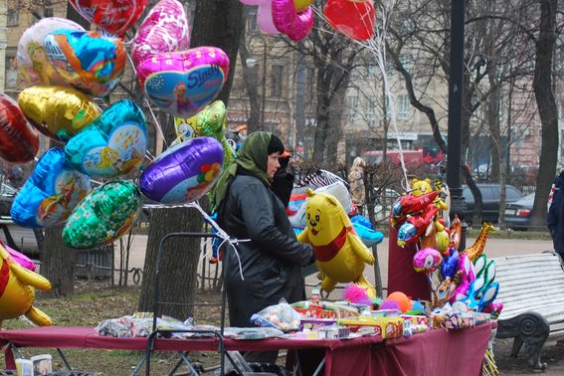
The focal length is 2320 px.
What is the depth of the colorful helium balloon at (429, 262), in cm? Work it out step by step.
Edges: (412, 260), (442, 260)
Physical span ≈ 13.8 cm
Span in the image = 442 − 412 = 30 px
Distance = focal length × physical span ÷ span in the image = 2320 × 13.8 ÷ 30 = 1067.2 cm
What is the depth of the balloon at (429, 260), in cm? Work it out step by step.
Edges: (412, 260), (442, 260)
Physical span ≈ 13.8 cm
Span in the image = 442 − 412 = 30 px
Distance = focal length × physical span ÷ span in the image = 2320 × 13.8 ÷ 30 = 1067.2 cm
